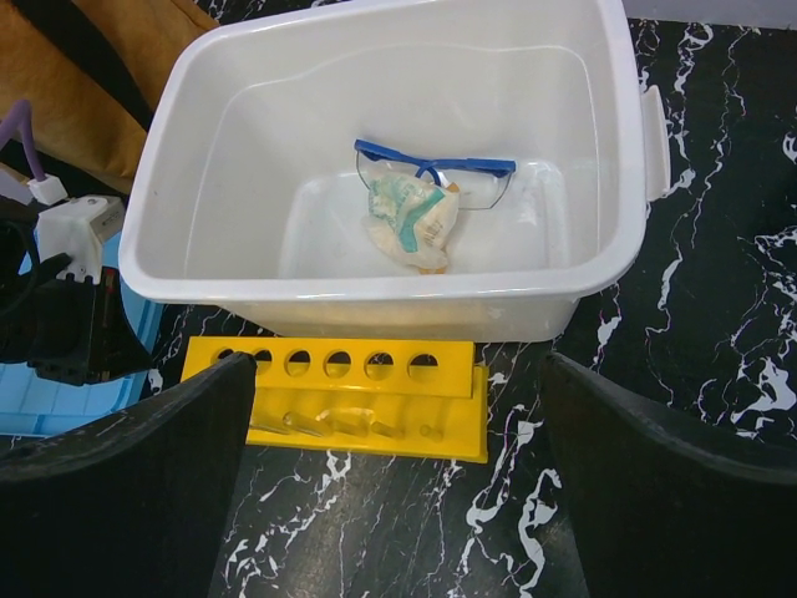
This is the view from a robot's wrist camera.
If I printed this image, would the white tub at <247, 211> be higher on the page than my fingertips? Yes
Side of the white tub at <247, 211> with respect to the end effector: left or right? Left
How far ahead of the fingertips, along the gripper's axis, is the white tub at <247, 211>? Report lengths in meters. 0.272 m
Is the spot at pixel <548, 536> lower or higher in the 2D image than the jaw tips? Lower
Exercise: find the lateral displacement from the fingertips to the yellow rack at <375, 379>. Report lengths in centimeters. Left 1.8 cm
